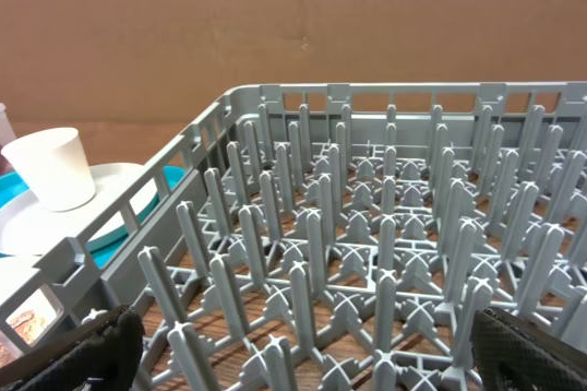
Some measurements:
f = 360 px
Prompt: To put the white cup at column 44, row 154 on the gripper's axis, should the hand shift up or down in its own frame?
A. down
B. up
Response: A.

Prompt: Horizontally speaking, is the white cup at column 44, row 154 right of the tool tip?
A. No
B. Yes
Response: A.

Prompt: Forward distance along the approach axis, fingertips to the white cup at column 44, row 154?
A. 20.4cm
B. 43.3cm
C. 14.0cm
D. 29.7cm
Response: D.

